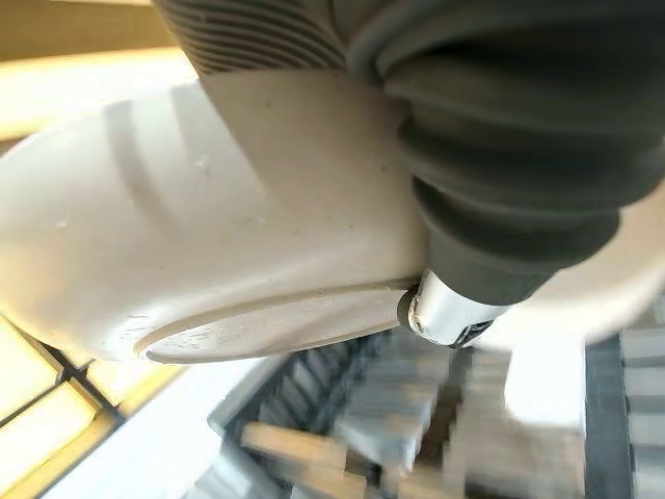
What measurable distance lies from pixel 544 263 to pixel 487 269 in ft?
0.05

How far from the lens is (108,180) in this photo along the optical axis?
8.1cm

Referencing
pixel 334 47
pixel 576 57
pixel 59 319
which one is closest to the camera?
pixel 576 57

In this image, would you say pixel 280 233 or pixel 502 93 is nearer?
pixel 502 93

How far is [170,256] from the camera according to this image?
0.09 metres

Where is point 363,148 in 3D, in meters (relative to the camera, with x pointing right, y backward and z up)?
(0.006, -0.081, 0.030)

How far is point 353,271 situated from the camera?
0.338 feet

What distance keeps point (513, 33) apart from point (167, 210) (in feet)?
0.27

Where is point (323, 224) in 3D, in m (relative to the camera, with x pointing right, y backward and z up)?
(-0.004, -0.088, 0.012)

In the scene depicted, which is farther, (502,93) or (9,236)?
(9,236)

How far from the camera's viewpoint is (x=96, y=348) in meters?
0.12

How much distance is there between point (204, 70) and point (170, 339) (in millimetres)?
116

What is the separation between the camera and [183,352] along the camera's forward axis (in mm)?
169

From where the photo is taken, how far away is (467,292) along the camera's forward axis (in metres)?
0.10

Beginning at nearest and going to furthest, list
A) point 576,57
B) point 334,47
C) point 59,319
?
point 576,57
point 334,47
point 59,319

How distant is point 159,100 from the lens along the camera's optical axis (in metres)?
0.08

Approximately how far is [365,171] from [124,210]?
0.06 meters

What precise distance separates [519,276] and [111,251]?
11.1 cm

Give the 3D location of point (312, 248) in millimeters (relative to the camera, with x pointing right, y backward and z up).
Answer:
(-8, -92, 5)

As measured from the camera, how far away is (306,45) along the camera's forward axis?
0.07 meters

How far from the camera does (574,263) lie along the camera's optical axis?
79 millimetres

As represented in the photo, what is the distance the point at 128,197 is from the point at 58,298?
0.04 m

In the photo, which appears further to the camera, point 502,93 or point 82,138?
point 82,138
